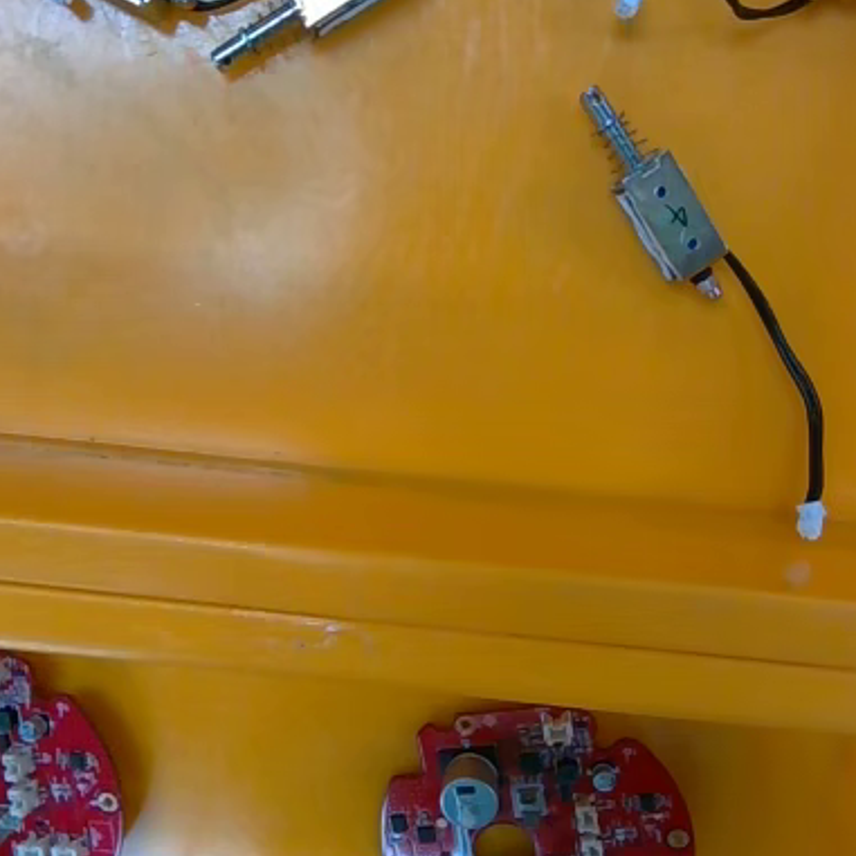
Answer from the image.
The estimated depth of the capacitor at pixel (472, 789) from the camera is 24.5 centimeters.
Along the camera's viewing axis, the circuit board at pixel (574, 809) is 25.5 centimeters out.
The breadth of the capacitor at pixel (472, 789) is about 1.5 centimeters.
